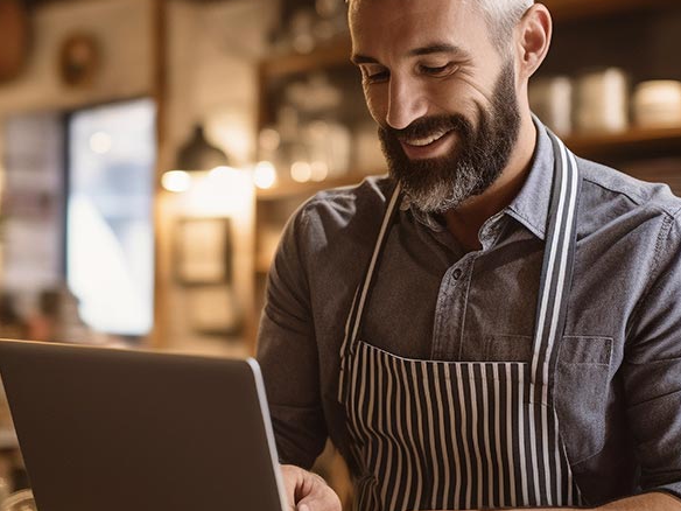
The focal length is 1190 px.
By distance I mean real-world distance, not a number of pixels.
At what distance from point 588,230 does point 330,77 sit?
3.70m

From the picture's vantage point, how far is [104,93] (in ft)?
19.4

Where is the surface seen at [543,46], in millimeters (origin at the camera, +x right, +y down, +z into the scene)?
(265, -272, 1551)

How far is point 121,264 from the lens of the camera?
5.93 m

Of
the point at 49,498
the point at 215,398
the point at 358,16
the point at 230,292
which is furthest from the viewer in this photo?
the point at 230,292

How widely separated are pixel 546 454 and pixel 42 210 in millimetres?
5056

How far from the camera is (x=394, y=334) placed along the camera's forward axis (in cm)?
156

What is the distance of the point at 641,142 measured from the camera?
3.77 m

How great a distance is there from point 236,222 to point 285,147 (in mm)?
656

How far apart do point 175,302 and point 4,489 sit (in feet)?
12.8

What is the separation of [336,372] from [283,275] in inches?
7.0

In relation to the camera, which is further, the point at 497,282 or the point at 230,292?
the point at 230,292

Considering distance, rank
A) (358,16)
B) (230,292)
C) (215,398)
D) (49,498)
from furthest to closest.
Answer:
(230,292)
(358,16)
(49,498)
(215,398)

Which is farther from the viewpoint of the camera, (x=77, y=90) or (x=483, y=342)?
(x=77, y=90)

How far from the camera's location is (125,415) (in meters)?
1.08

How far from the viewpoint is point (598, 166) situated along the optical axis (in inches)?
63.0

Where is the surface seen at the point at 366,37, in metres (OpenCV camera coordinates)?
(0.03, -0.26, 1.45)

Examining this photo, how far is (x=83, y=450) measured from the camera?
1.14 m

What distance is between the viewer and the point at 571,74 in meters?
4.22

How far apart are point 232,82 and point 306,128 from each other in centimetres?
78

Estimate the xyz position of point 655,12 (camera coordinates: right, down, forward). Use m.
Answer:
(1.05, -0.81, 3.97)

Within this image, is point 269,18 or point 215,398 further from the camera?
point 269,18

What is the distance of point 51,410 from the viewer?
1165 mm
